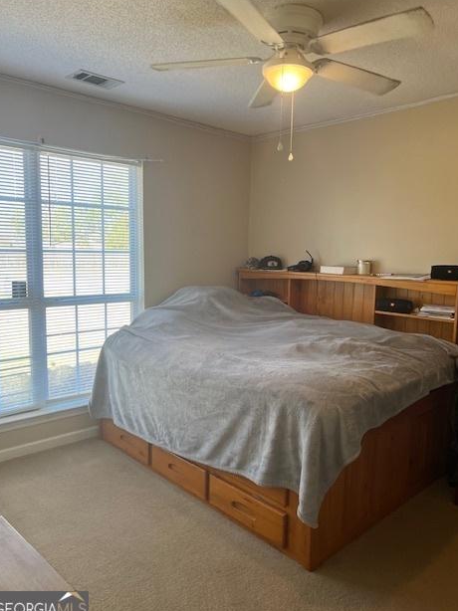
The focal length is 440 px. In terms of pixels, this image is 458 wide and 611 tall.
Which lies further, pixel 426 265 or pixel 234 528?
pixel 426 265

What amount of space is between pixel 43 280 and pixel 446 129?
303 centimetres

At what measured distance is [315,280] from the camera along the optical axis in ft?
12.5

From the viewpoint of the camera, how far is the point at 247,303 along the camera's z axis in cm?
379

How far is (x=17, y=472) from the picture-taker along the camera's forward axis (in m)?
2.84

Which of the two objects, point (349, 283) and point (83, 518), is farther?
point (349, 283)

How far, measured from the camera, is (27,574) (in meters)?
1.33

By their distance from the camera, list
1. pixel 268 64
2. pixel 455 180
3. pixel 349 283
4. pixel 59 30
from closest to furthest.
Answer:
pixel 268 64 < pixel 59 30 < pixel 455 180 < pixel 349 283

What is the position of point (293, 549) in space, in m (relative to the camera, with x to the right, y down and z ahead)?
(0.30, 1.13, 2.04)

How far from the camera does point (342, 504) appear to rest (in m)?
2.06

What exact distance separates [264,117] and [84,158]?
1493 millimetres

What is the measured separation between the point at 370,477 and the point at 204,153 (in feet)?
9.81

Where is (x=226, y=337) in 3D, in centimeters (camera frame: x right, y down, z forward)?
(-2, 22, 305)

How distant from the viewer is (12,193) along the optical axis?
2.96 m

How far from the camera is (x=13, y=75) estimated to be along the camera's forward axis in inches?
112

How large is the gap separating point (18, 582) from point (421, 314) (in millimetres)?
2707

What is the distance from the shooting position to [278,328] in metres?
3.20

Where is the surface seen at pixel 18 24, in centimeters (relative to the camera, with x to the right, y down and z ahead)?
(-103, -138, 216)

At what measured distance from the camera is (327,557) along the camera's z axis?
80.8 inches

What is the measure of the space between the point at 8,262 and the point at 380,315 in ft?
8.92

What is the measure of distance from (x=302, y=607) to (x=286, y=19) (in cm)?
250

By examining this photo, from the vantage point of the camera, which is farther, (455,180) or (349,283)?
(349,283)

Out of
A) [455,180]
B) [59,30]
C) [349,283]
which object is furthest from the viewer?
[349,283]
